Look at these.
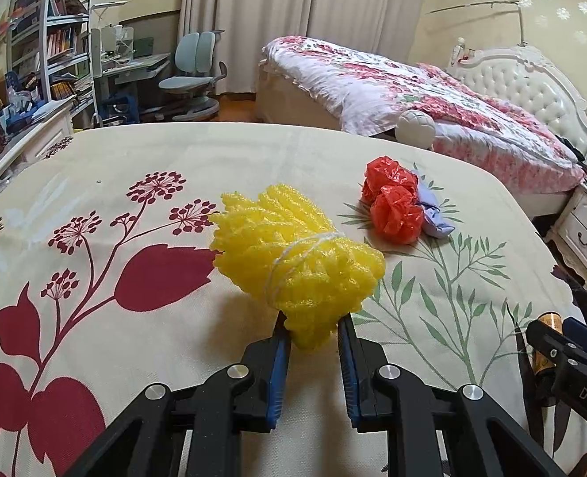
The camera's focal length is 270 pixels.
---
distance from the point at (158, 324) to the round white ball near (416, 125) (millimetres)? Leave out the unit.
565
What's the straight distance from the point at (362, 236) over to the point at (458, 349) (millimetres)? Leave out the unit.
103
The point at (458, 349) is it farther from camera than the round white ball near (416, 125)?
No.
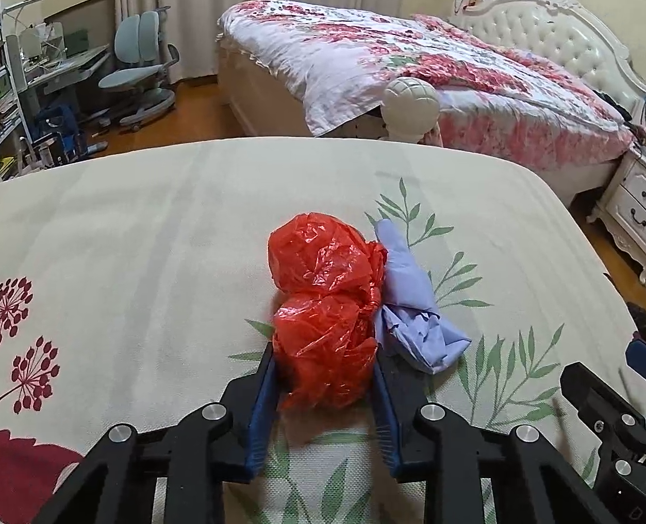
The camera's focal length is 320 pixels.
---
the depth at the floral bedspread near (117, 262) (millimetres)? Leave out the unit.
152
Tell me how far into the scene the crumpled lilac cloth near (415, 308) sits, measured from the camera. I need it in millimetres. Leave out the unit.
122
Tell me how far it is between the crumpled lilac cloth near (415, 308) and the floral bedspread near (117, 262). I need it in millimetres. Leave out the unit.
155
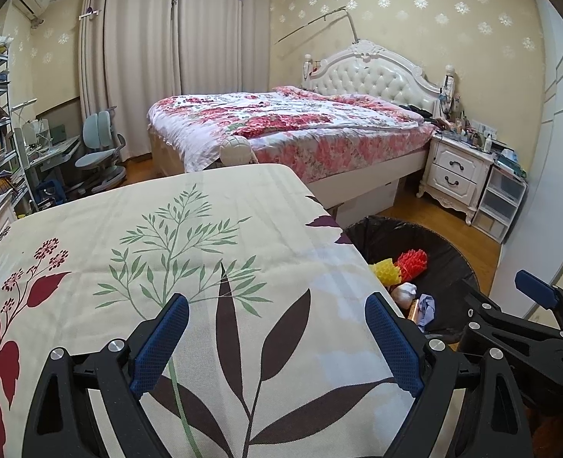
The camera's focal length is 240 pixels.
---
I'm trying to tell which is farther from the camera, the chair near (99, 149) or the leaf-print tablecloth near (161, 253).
chair
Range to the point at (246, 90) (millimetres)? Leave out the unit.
2776
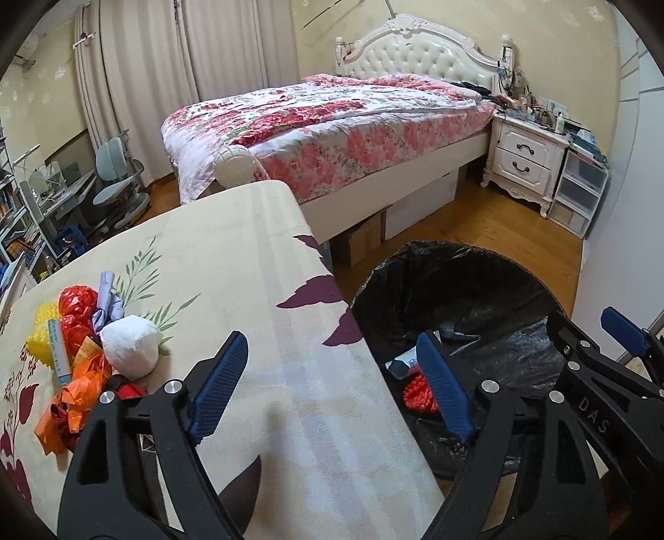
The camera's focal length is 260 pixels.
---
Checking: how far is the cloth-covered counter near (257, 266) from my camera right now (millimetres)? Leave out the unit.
204
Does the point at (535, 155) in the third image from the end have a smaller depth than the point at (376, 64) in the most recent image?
Yes.
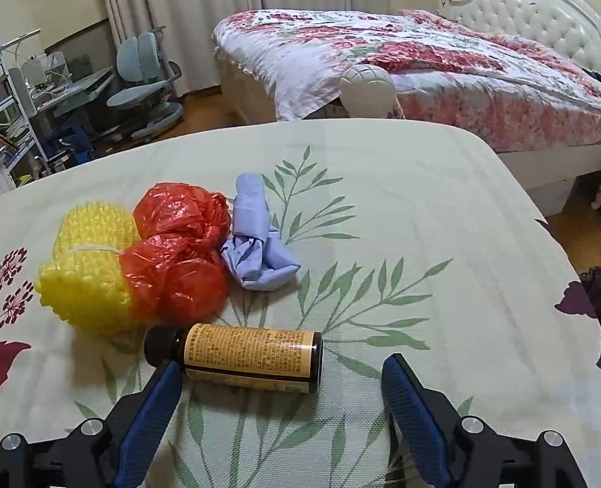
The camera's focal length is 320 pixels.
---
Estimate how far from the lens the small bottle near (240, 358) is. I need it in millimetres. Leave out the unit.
103
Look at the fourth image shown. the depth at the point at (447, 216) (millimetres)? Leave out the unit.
1292
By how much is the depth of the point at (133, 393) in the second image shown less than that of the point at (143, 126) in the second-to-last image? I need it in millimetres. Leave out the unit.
1612
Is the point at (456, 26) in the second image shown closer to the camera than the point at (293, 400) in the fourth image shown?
No.
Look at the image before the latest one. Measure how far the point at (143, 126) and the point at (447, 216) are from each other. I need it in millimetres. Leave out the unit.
2766
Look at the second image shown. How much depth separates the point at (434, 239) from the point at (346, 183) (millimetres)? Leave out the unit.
30
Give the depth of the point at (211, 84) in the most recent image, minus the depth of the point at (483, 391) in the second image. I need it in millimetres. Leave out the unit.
2307
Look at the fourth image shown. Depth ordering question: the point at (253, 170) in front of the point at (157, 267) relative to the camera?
No.
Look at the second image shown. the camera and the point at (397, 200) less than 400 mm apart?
Yes.
